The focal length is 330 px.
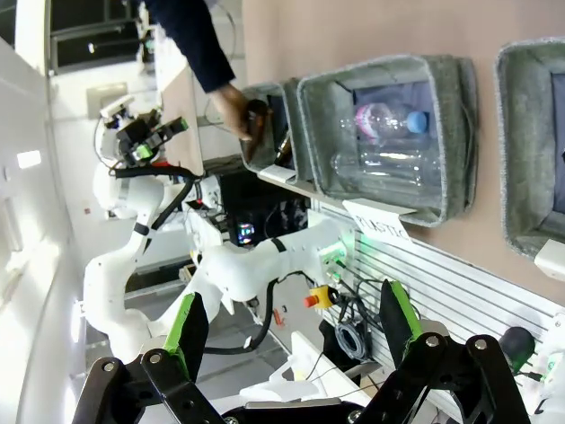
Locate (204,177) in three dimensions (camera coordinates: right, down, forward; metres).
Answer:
(-0.459, -0.204, 1.886)

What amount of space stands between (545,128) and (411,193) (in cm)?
25.5

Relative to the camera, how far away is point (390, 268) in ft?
2.642

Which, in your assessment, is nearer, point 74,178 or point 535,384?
point 535,384

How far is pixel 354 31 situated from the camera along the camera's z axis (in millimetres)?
542

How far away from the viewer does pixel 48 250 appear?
12.387 ft

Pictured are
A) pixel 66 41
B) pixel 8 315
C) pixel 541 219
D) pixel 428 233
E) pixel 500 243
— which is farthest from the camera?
pixel 66 41

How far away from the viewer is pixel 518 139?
0.294 metres

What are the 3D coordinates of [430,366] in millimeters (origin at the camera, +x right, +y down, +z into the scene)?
(45, 46, 84)

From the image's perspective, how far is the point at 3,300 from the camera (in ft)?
7.314

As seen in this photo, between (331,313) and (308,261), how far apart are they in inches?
10.48

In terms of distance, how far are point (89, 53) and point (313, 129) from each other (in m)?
5.778

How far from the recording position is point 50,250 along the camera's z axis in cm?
390.0

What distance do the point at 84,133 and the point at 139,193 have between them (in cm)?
526.9

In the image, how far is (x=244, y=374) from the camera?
149.89 inches

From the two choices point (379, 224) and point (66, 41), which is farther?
point (66, 41)

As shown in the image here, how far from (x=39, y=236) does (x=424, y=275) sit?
4.650m

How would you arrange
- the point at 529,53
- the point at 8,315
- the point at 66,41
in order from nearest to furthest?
the point at 529,53 → the point at 8,315 → the point at 66,41

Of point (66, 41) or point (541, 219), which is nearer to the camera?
point (541, 219)

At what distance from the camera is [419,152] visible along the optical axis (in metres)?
0.487

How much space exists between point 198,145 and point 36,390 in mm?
2860

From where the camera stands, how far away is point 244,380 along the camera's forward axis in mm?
3719

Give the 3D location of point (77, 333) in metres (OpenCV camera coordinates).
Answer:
(-3.015, 1.775, 3.930)
